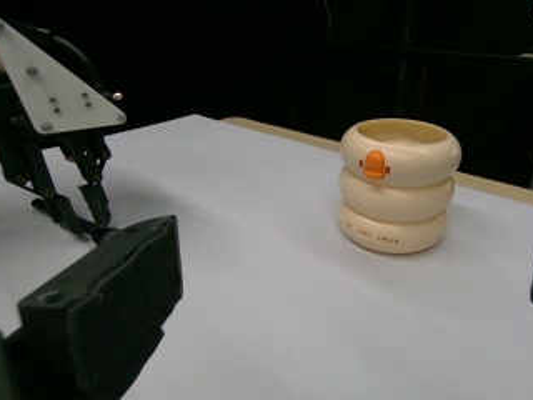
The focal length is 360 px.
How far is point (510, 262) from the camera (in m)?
0.307
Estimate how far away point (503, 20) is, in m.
1.344
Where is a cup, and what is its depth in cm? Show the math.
Location: (398, 189)
Edge pixels: (341, 185), (454, 188)
Apparent size = sqrt((454 - 341)^2 + (188 - 185)^2) = 113 px
Real size ≈ 9.5 cm
Distance = focal length * real size / apparent size = 360 * 9.5 / 113 = 30.3 cm
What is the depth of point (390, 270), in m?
0.297
